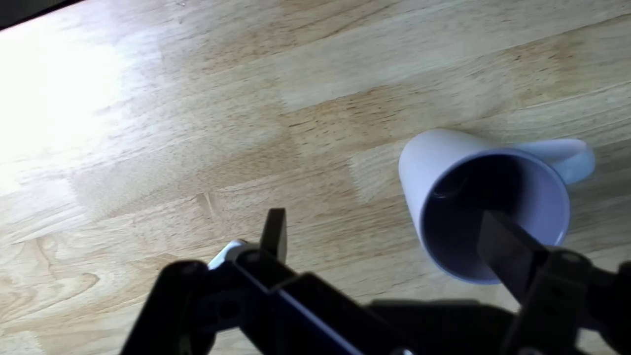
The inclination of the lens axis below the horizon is 73 deg.
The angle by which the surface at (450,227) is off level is 87 deg.
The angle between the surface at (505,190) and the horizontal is 88 deg.
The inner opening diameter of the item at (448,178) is 0.077 m.
